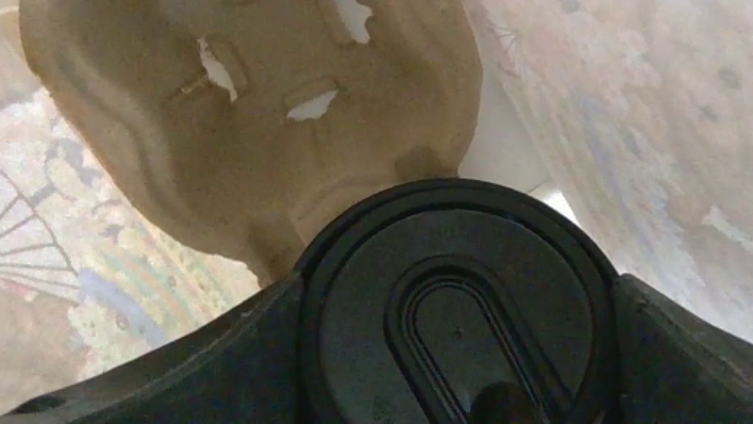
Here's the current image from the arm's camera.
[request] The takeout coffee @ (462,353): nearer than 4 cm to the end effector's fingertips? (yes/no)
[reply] Yes.
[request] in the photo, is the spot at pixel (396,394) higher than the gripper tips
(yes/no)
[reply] No.
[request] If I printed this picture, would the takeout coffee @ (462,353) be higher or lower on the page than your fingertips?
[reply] Lower.
